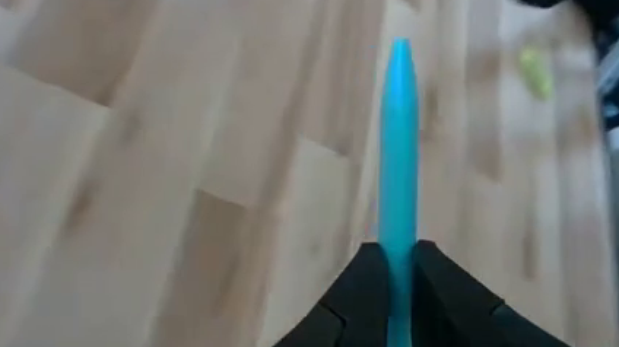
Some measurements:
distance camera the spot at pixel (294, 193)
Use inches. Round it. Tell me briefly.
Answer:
The distance between the lens and the spot at pixel (294, 193) is 9 in.
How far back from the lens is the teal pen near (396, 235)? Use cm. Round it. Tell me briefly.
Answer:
Relative to the camera, the teal pen near (396, 235) sits at a depth of 10 cm.
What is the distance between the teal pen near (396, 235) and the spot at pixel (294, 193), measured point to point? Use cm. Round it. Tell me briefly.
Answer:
The distance from the teal pen near (396, 235) to the spot at pixel (294, 193) is 14 cm.
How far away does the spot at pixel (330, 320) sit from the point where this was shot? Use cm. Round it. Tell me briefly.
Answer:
Along the camera's viewing axis, the spot at pixel (330, 320) is 7 cm out.
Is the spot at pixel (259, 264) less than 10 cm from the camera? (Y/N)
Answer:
N
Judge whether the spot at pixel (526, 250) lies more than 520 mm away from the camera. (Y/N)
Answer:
N
